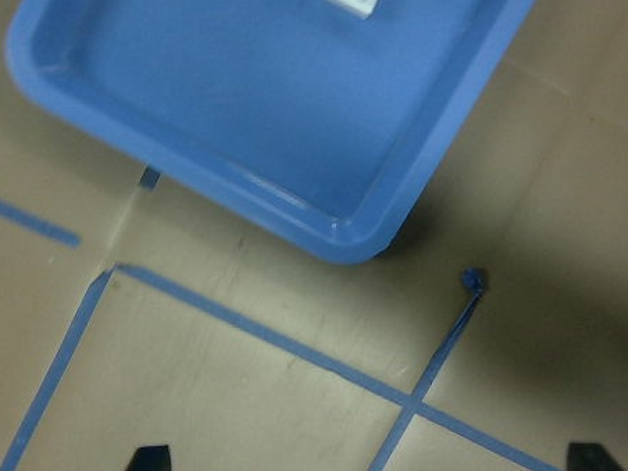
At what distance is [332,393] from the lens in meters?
0.494

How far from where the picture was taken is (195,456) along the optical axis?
1.642 ft

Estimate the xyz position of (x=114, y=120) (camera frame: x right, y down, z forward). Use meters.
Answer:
(-0.132, -0.077, 0.427)

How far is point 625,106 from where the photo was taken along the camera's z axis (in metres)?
0.458

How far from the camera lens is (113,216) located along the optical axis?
1.526ft

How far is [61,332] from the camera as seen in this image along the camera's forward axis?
1.573 feet

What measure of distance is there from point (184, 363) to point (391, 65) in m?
0.266

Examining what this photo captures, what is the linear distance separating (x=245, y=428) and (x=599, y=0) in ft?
1.331

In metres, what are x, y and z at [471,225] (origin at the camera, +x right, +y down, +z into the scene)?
(0.116, -0.007, 0.473)

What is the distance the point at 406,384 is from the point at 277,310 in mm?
115

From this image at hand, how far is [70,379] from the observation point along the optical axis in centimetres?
48.6

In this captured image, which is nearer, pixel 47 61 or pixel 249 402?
pixel 47 61

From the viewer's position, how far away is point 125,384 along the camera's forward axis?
48.8 cm

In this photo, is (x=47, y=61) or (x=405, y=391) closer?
(x=47, y=61)

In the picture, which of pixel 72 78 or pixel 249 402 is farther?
pixel 249 402

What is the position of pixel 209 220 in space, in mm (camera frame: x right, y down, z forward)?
(-76, -11, 467)

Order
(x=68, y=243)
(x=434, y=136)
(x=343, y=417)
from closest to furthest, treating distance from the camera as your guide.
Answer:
(x=434, y=136) < (x=68, y=243) < (x=343, y=417)

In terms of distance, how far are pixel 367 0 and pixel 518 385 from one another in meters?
0.308

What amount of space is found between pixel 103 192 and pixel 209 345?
13.6cm

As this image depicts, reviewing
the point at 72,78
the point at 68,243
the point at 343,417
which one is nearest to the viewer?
the point at 72,78

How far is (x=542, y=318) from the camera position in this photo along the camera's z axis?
19.22 inches

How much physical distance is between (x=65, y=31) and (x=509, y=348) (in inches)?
15.32

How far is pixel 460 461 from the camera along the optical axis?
50.8 centimetres
